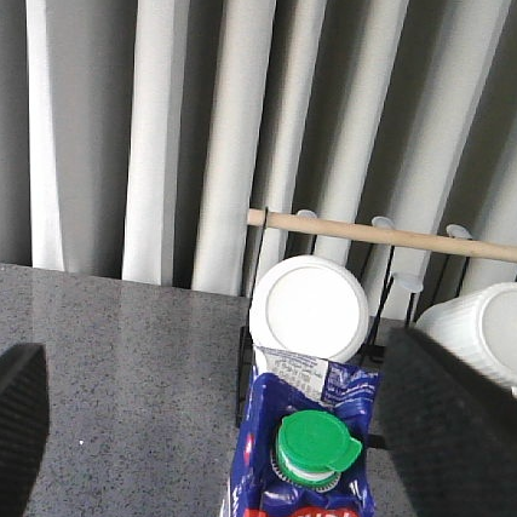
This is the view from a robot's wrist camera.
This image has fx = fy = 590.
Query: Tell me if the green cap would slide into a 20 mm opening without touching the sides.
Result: nope
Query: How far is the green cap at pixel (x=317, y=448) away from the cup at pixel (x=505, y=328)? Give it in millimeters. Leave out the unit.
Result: 243
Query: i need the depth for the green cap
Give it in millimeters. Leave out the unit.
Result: 247
